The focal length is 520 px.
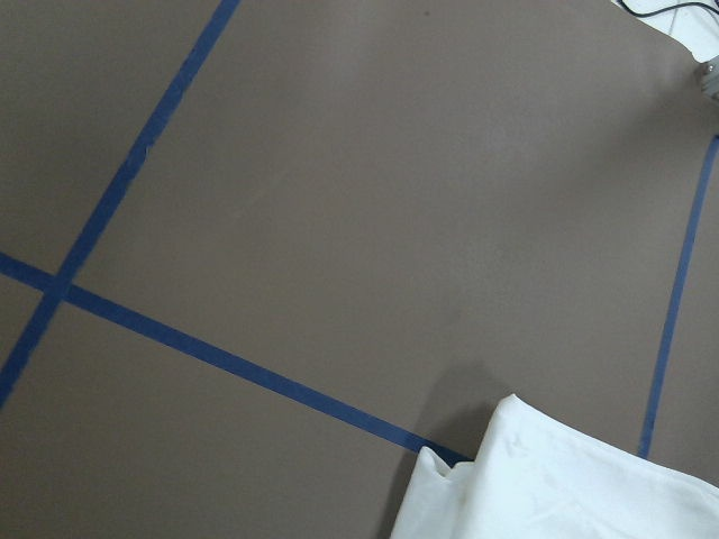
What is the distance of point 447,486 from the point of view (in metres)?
0.33

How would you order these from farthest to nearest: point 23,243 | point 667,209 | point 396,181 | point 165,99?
point 667,209
point 396,181
point 165,99
point 23,243

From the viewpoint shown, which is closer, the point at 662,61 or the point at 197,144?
the point at 197,144

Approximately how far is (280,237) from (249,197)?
31mm

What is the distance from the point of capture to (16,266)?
10.89 inches

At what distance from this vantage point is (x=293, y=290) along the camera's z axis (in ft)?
1.05

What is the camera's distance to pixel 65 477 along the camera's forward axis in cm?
26.8

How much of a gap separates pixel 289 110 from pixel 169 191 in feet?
0.31

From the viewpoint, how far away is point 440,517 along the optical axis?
321mm

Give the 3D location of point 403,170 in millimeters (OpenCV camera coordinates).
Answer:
(30, -70, 357)

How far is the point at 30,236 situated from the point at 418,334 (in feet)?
0.76

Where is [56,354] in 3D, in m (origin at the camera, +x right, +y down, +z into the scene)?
(-0.160, 0.043, 0.276)

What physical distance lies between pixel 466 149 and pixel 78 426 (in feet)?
0.98

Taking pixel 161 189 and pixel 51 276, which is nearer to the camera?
pixel 51 276

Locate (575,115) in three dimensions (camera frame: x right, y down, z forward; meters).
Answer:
(0.170, -0.124, 0.412)

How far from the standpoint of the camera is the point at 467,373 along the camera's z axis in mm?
347

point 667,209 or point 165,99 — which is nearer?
point 165,99

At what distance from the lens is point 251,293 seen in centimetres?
31.2

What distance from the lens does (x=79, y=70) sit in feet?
0.99

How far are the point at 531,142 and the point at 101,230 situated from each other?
302mm

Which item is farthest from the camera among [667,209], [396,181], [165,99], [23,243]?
[667,209]

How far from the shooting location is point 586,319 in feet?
1.26

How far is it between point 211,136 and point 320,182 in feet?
0.24
